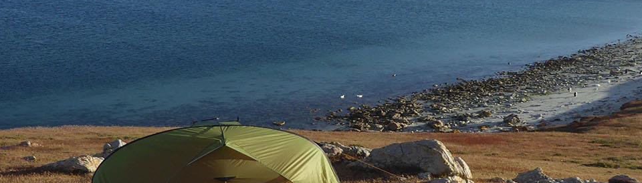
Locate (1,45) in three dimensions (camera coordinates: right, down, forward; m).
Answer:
(-30.05, -4.41, 64.25)

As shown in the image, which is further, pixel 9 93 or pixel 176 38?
pixel 176 38

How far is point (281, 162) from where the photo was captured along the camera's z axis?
686 inches

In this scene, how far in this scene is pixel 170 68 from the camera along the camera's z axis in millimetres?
57003

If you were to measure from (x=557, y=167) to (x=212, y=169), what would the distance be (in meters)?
14.8

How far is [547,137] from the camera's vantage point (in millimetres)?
34475

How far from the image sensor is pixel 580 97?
47.1 m

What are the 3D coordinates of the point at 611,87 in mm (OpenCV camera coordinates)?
(21481, -274, 49356)

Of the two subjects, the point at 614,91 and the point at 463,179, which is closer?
the point at 463,179

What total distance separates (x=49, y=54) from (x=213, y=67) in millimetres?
15327

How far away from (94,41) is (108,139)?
126 feet

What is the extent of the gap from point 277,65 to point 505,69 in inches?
781

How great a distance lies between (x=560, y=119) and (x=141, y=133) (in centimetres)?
2524

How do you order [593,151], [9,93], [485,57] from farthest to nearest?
[485,57] > [9,93] > [593,151]

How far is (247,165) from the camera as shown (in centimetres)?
1706

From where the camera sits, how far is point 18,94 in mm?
47952

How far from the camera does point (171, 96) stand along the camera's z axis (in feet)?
160

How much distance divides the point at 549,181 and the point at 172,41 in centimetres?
5451

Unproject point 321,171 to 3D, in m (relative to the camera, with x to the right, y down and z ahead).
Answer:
(0.02, 2.11, 18.00)

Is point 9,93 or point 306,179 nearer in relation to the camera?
point 306,179

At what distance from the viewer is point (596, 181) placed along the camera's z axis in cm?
2109

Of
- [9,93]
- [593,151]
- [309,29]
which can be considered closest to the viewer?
[593,151]

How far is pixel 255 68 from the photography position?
57.8 m
